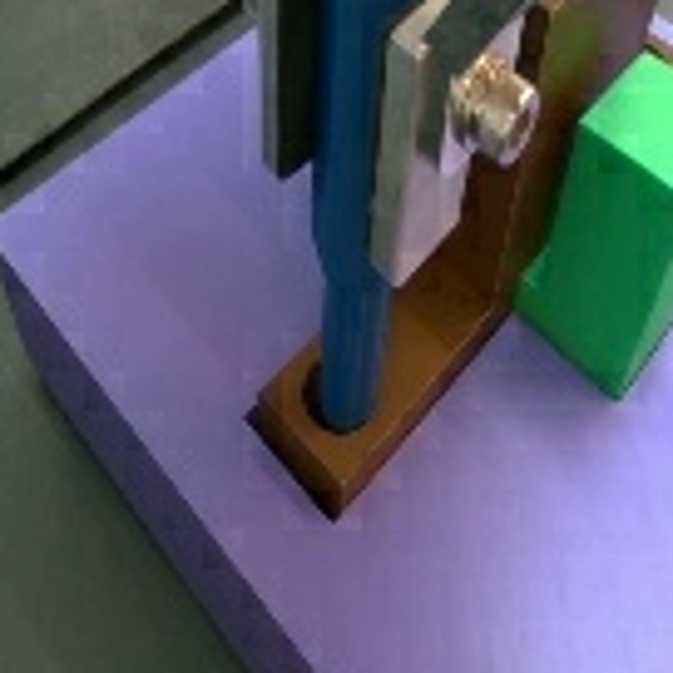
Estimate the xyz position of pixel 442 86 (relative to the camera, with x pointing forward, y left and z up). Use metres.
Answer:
(0.112, -0.015, 0.027)

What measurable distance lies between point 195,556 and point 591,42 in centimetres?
14.2

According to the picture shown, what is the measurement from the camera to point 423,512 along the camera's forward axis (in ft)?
0.642

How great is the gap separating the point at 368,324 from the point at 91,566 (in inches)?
5.00

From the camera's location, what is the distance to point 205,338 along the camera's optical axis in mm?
221

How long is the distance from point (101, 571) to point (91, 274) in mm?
71

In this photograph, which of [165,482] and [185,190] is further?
[185,190]

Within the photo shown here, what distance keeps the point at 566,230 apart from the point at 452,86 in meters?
0.098

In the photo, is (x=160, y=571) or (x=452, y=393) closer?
(x=452, y=393)

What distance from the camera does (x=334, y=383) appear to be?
0.594 ft

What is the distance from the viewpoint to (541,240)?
0.717 feet

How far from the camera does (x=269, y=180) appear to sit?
0.253 metres

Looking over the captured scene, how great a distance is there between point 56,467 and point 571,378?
168 mm

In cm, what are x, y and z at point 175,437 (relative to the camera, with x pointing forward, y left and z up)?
(20.4, 4.3, -2.0)

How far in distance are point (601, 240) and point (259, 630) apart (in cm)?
11.3

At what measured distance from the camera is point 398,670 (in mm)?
176

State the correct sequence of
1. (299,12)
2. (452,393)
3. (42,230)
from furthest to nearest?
1. (42,230)
2. (452,393)
3. (299,12)

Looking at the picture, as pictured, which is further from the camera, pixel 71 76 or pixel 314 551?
pixel 71 76

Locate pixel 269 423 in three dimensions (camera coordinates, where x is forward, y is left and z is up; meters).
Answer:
(0.200, 0.017, -0.017)

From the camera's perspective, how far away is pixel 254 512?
194mm

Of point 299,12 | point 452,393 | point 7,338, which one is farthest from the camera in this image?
point 7,338

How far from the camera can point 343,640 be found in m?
0.179

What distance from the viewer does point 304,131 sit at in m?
0.144
